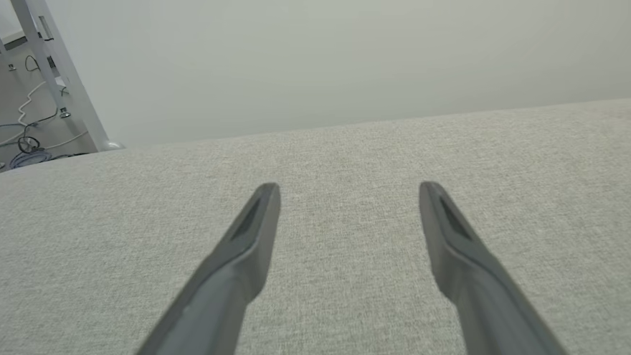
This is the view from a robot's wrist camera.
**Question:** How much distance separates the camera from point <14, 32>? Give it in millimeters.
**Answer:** 2403 mm

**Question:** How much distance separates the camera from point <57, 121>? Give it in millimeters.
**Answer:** 1409 mm

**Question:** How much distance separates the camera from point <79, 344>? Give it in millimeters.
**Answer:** 179 mm

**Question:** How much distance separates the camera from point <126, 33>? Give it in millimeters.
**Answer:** 522 mm

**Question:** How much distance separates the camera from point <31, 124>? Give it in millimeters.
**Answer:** 1383 mm

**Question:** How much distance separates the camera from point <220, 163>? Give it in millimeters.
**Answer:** 310 mm

